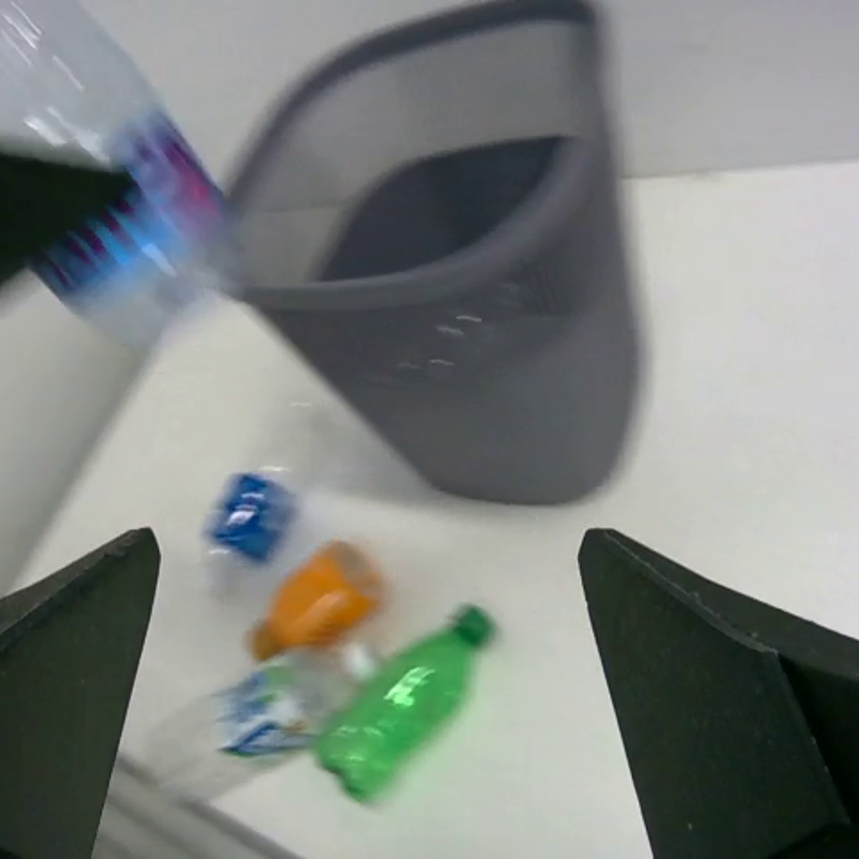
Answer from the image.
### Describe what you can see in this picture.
A grey bin with an open top stands on a white surface, with several plastic bottles lying near it, including a green one and an orange one. Another clear bottle with a blue and pink label is at the upper left, next to a dark shape. Two dark gripper fingers show at the lower left and right, and parts of the image are blurry.

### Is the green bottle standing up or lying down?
The green bottle is lying on its side.

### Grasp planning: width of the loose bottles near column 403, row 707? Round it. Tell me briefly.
Around 6 centimetres across.

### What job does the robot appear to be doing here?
It seems to be picking up plastic bottles and putting them in a bin.

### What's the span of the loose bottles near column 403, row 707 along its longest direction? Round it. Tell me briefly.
Looks like 15 centimetres.

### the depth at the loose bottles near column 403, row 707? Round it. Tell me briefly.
Roughly 49 centimetres.

